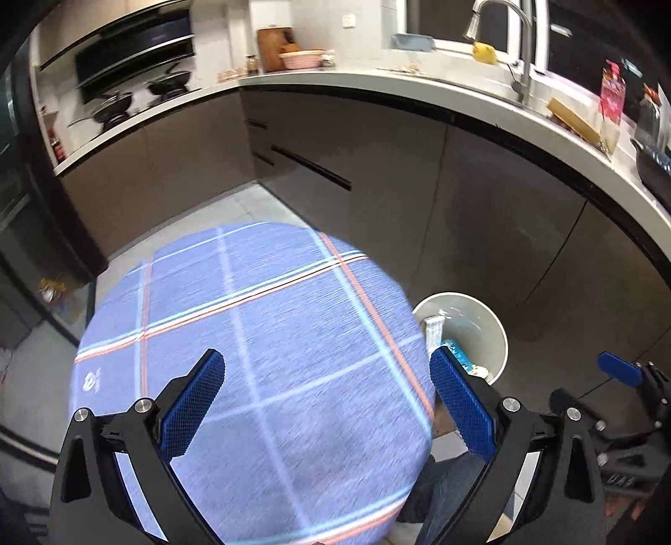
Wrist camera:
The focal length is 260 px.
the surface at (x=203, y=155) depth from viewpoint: 134.3cm
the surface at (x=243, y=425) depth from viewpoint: 23.5cm
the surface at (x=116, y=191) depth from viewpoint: 109.2cm
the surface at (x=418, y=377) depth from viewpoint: 26.3cm
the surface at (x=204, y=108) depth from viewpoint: 114.4cm
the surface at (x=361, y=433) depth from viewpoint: 22.7cm
